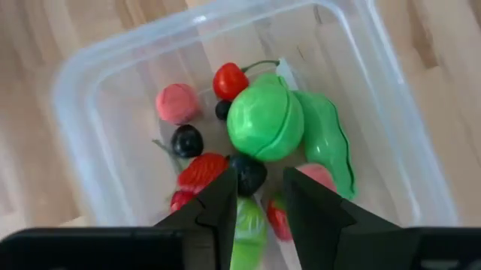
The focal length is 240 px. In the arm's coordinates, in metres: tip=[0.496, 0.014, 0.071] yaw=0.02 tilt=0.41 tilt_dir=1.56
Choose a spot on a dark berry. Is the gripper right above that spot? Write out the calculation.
Dark berry: pixel (248, 174)
Where the gripper would land: (257, 171)
Error right in the image ~ -0.006 m
Error up in the image ~ -0.002 m
Image right, in the arm's axes = (cos(yaw), sin(yaw)) = (cos(0.02), sin(0.02)) = (1.000, 0.020)
Image up, in the arm's axes = (-sin(yaw), cos(yaw)) = (-0.020, 1.000)
Move = error right * image right + error up * image up = -0.006 * (1.000, 0.020) + (-0.002) * (-0.020, 1.000) = (-0.006, -0.002) m
Target = tip + move = (0.496, 0.014) + (-0.006, -0.002) = (0.490, 0.012) m
Length of the move = sqrt((-0.006)**2 + (-0.002)**2) = 0.006 m
Lined up (within 0.02 m)? 0.006 < 0.02, so yes
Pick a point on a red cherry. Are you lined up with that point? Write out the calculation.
Red cherry: pixel (229, 80)
Where the gripper would land: (257, 171)
Error right in the image ~ -0.018 m
Error up in the image ~ 0.060 m
Image right, in the arm's axes = (cos(yaw), sin(yaw)) = (cos(0.02), sin(0.02)) = (1.000, 0.020)
Image up, in the arm's axes = (-sin(yaw), cos(yaw)) = (-0.020, 1.000)
Move = error right * image right + error up * image up = -0.018 * (1.000, 0.020) + 0.060 * (-0.020, 1.000) = (-0.019, 0.060) m
Target = tip + move = (0.496, 0.014) + (-0.019, 0.060) = (0.477, 0.074) m
Length of the move = sqrt((-0.019)**2 + 0.060**2) = 0.063 m
Lined up (within 0.02 m)? 0.063 >= 0.02, so no
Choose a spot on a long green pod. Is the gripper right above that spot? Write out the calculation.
Long green pod: pixel (327, 146)
Where the gripper would land: (257, 171)
Error right in the image ~ 0.043 m
Error up in the image ~ 0.016 m
Image right, in the arm's axes = (cos(yaw), sin(yaw)) = (cos(0.02), sin(0.02)) = (1.000, 0.020)
Image up, in the arm's axes = (-sin(yaw), cos(yaw)) = (-0.020, 1.000)
Move = error right * image right + error up * image up = 0.043 * (1.000, 0.020) + 0.016 * (-0.020, 1.000) = (0.043, 0.017) m
Target = tip + move = (0.496, 0.014) + (0.043, 0.017) = (0.539, 0.031) m
Length of the move = sqrt(0.043**2 + 0.017**2) = 0.046 m
Lined up (within 0.02 m)? 0.046 >= 0.02, so no
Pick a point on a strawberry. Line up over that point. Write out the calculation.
Strawberry: pixel (201, 170)
Where the gripper would land: (257, 171)
Error right in the image ~ -0.036 m
Error up in the image ~ 0.001 m
Image right, in the arm's axes = (cos(yaw), sin(yaw)) = (cos(0.02), sin(0.02)) = (1.000, 0.020)
Image up, in the arm's axes = (-sin(yaw), cos(yaw)) = (-0.020, 1.000)
Move = error right * image right + error up * image up = -0.036 * (1.000, 0.020) + 0.001 * (-0.020, 1.000) = (-0.036, 0.000) m
Target = tip + move = (0.496, 0.014) + (-0.036, 0.000) = (0.460, 0.014) m
Length of the move = sqrt((-0.036)**2 + 0.000**2) = 0.036 m
Lined up to begin with (within 0.02 m)? 0.036 >= 0.02, so no
